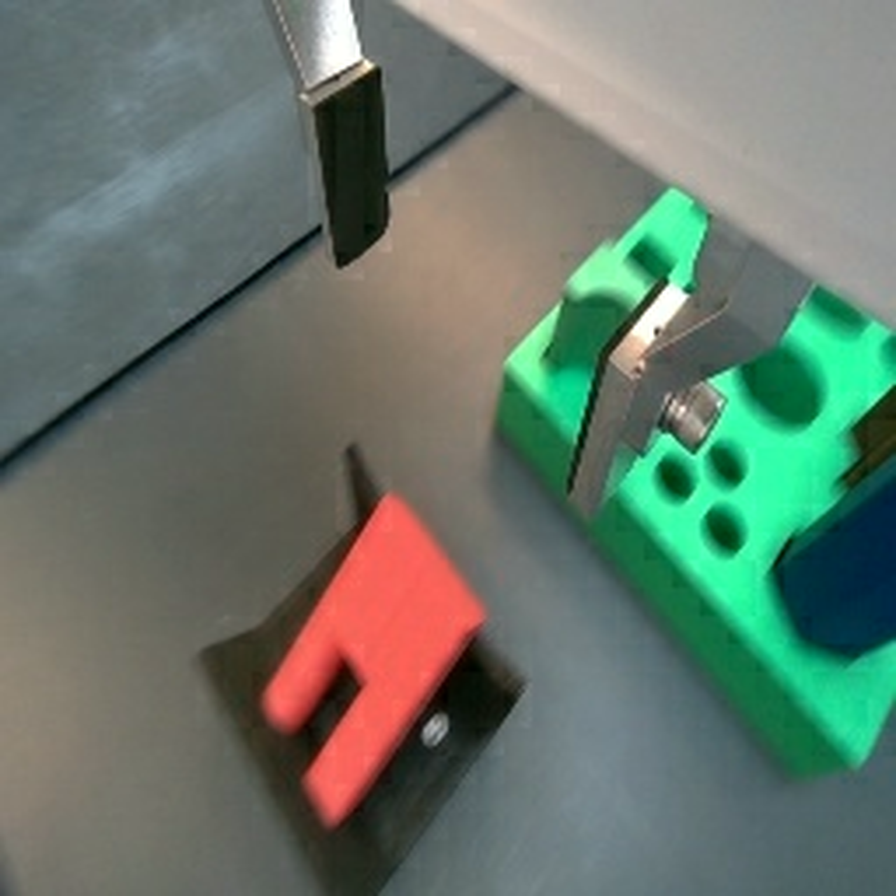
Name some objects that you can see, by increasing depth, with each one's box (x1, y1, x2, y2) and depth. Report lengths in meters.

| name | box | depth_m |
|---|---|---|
| red plastic part | [262, 494, 486, 826] | 0.243 |
| dark blue object | [774, 458, 896, 658] | 0.243 |
| green block with holes | [497, 189, 896, 774] | 0.290 |

